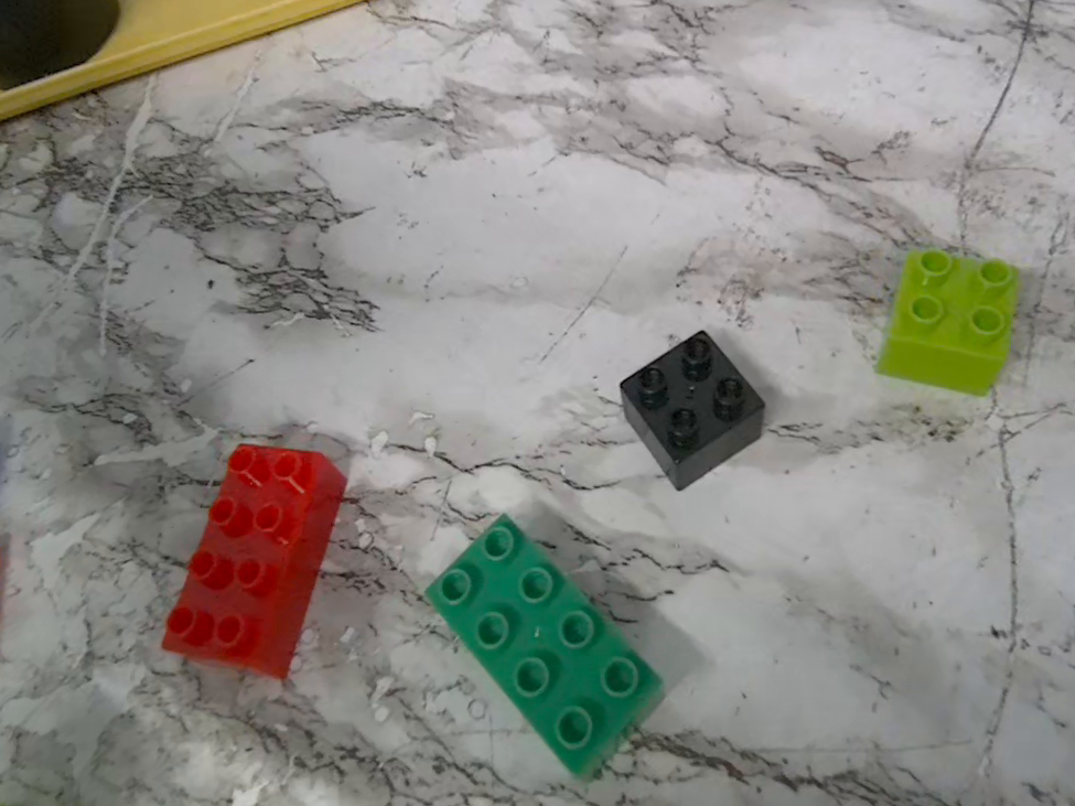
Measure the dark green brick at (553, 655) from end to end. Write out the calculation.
Real size ~ 6.5 cm
Edge pixels: (463, 555), (624, 735)
Apparent size = sqrt((624 - 463)**2 + (735 - 555)**2) = 241 px
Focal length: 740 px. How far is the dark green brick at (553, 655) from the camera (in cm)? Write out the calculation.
Depth = focal length * real size / apparent size = 740 * 6.5 / 241 = 20.0 cm
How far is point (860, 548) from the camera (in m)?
0.214
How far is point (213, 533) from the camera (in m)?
0.234
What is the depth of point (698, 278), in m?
0.263
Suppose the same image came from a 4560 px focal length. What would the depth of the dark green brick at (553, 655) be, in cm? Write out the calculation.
Depth = focal length * real size / apparent size = 4560 * 6.5 / 241 = 123.0 cm
